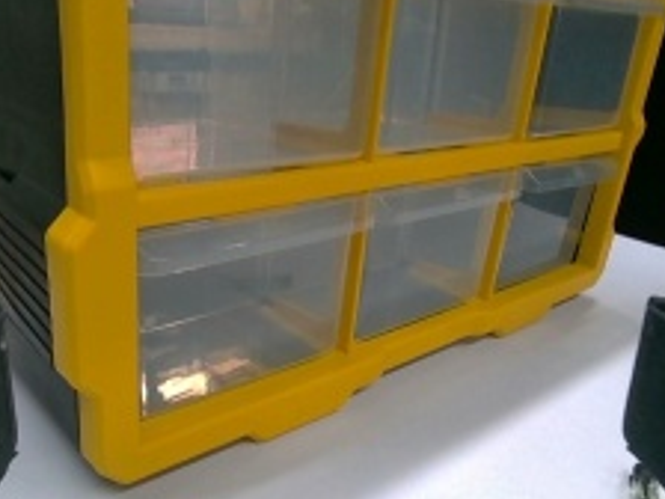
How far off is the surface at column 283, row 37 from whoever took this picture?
About 9.5 inches.
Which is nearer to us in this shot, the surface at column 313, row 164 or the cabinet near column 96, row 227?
the cabinet near column 96, row 227
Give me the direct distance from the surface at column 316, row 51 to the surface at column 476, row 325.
My estimate is 7.9 inches.
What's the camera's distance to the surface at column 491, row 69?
Roughly 13.5 inches.
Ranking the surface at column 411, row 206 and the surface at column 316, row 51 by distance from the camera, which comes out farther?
The surface at column 411, row 206 is more distant.
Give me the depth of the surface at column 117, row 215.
Roughly 7.8 inches.
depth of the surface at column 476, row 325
It's 15.3 inches away.
